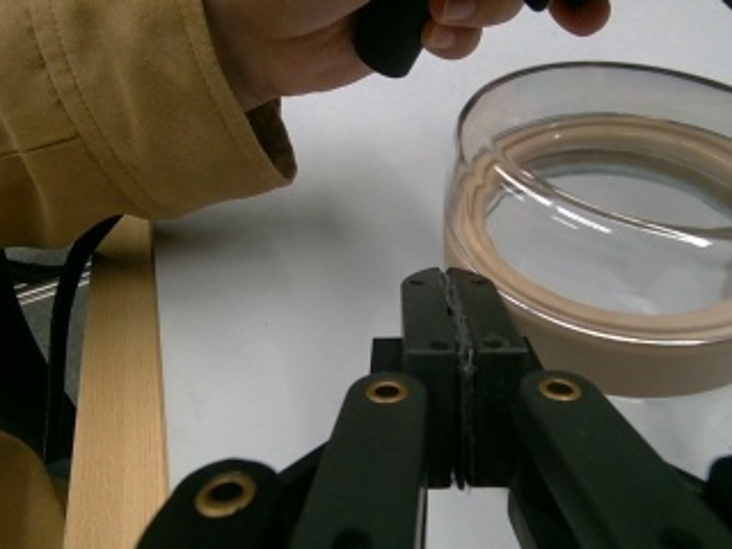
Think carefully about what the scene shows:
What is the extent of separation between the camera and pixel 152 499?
178 mm

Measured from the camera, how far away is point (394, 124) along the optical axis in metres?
0.32

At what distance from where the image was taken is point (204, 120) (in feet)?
0.65

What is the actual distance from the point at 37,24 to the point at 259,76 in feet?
0.25

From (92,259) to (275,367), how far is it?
13.7 centimetres

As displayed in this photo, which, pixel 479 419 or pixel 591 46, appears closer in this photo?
pixel 479 419

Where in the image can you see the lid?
(650, 211)

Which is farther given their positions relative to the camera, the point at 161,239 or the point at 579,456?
the point at 161,239

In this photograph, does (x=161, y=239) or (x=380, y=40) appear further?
(x=161, y=239)

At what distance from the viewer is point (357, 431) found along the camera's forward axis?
2.45 inches

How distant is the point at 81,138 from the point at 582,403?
0.21 metres

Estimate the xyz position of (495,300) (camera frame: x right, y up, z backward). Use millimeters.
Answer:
(24, -5, -90)

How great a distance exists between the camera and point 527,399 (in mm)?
66

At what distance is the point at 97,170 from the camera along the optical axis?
0.21 m

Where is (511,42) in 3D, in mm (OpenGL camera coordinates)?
(114, 181, -379)

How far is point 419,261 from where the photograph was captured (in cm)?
23.3

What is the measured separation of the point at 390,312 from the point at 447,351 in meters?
0.14

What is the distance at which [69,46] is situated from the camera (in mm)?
188
